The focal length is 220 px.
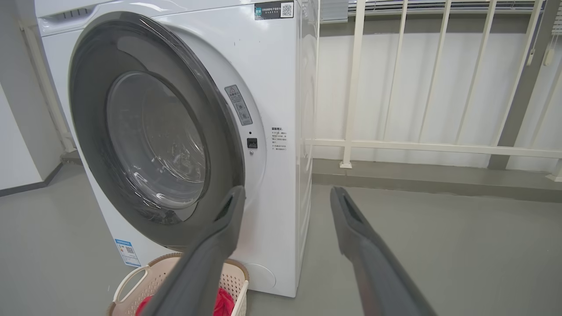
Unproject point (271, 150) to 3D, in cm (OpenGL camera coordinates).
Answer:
(-1.7, 5.1, -44.9)

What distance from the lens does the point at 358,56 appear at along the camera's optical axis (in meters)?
1.12

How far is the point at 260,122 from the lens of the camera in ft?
1.47

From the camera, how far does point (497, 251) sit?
76.3cm

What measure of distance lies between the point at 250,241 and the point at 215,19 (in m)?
0.49

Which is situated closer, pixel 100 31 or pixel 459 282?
pixel 100 31

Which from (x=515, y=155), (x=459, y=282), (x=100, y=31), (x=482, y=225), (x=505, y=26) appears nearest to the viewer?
(x=100, y=31)

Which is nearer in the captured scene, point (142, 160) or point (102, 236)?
point (142, 160)

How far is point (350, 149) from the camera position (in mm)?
1334

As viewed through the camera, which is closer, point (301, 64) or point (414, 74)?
point (301, 64)

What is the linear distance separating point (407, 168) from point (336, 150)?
1.471 feet

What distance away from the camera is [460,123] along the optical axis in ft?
3.97

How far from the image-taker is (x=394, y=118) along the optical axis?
1302 millimetres

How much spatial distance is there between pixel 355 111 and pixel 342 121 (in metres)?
0.10

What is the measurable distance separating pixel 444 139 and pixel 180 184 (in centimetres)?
144.8

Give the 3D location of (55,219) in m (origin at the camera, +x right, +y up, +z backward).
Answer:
(-1.153, -0.228, -1.067)

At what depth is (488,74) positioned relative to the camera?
44.89 inches

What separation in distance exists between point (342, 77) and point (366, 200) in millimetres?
722

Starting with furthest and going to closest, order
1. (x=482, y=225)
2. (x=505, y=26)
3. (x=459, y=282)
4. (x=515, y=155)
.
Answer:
(x=515, y=155) > (x=505, y=26) > (x=482, y=225) > (x=459, y=282)

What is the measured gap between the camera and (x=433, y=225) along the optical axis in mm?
925

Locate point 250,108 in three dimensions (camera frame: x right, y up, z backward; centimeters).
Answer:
(-6.0, 13.8, -44.2)

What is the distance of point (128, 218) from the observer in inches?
22.78

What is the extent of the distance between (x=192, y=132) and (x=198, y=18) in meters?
0.23
